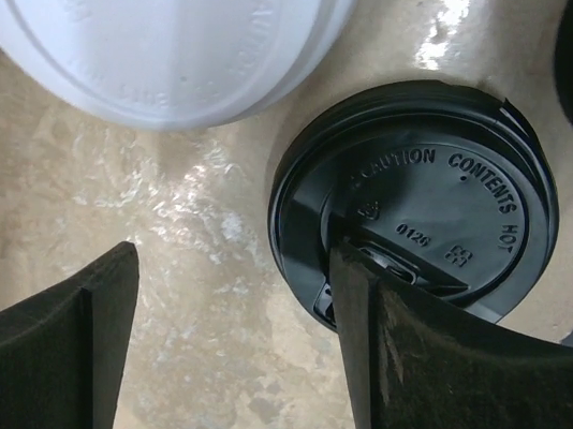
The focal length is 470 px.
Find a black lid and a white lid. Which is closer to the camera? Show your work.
Black lid: at (420, 197), depth ≈ 13.8 cm
White lid: at (151, 15), depth ≈ 9.3 cm
Depths: 9.3 < 13.8
Answer: white lid
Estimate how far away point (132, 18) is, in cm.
9.4
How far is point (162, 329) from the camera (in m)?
0.211
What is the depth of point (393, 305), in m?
0.093
